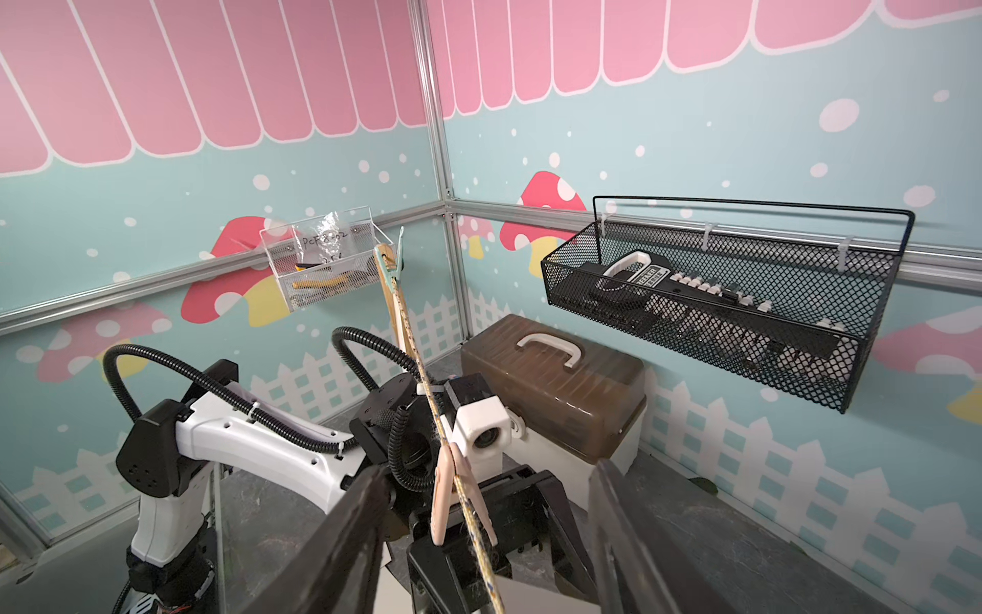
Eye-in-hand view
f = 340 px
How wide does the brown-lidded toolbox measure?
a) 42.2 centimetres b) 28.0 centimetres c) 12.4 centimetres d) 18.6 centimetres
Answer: d
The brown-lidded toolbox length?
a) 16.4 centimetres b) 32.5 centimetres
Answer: b
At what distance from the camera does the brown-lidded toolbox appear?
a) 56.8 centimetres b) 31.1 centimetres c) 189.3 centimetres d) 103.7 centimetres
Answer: a
